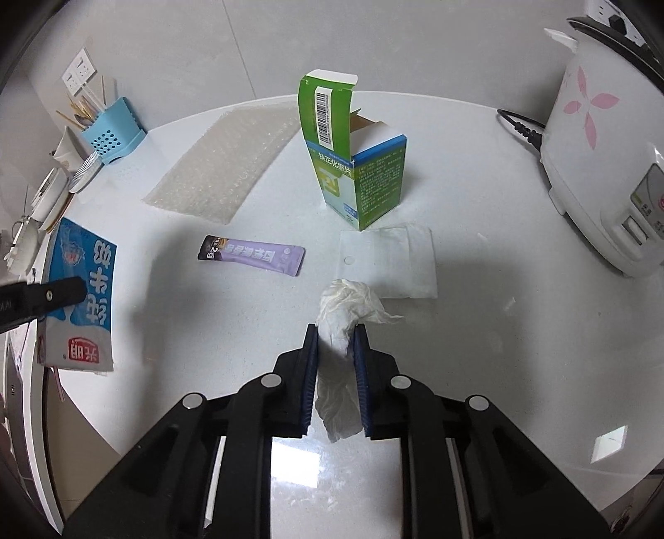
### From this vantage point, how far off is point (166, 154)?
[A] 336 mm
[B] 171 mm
[A]

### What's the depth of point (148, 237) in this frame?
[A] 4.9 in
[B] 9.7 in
[B]

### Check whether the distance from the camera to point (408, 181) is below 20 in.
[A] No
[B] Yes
[B]

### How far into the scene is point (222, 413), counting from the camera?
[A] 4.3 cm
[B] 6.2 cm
[B]

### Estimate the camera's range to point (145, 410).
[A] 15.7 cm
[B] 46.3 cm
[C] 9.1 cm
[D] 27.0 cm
[A]

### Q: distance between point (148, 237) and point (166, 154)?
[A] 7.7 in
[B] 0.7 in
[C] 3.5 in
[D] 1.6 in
[A]

